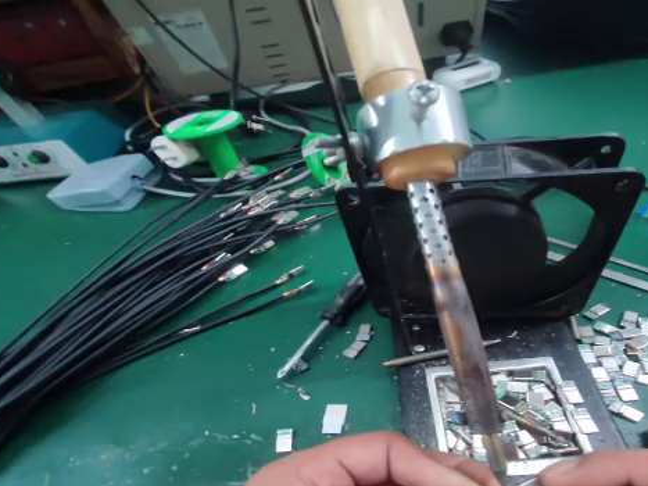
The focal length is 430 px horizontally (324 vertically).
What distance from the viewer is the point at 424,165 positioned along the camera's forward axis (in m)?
0.14

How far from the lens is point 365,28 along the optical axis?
0.512 ft

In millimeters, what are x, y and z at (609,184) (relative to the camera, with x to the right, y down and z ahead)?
(111, -29, 165)

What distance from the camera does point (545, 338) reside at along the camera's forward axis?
0.23 m

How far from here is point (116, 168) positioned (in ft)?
1.65

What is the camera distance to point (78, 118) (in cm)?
59.4

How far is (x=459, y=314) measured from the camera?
0.436ft

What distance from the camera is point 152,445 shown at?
237 mm

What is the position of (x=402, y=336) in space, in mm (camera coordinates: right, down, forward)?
(48, 74, 251)

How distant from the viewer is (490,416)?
12.3 cm

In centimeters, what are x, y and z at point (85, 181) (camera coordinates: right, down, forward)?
(-22.8, -7.0, 50.1)

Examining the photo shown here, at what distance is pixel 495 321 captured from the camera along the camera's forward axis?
0.795ft
